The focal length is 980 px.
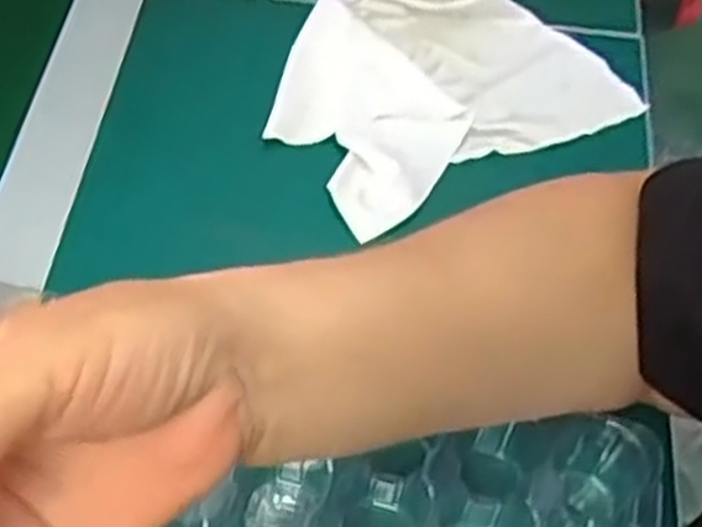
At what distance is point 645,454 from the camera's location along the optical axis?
1.287 feet

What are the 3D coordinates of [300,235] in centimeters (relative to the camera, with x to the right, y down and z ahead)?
(-2.8, -1.5, 55.5)

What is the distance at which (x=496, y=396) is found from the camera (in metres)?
0.36

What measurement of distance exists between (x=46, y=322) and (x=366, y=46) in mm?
341

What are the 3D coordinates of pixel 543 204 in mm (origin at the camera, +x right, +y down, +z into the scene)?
(75, -22, 392)

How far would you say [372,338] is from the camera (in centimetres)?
32.0

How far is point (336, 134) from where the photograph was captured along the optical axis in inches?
20.66

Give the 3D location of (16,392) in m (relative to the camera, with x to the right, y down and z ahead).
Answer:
(-0.080, 0.031, 0.229)

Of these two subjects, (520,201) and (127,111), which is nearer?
(520,201)

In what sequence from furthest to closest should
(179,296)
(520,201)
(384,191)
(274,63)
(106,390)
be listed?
(274,63), (384,191), (520,201), (179,296), (106,390)

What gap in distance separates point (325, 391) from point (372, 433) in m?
0.03

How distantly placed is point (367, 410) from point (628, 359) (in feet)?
0.38

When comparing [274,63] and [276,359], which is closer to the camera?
[276,359]

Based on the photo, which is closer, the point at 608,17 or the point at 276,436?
the point at 276,436

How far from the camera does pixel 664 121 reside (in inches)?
58.33

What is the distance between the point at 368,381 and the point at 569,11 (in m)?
0.35

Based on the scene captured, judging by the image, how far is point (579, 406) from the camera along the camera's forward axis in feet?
1.28

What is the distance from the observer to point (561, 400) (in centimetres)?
38.4

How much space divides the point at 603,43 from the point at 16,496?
0.44 meters

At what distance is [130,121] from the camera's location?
0.55 metres

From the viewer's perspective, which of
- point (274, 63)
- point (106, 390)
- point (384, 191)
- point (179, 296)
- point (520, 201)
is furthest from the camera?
point (274, 63)

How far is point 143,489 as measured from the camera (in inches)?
10.79
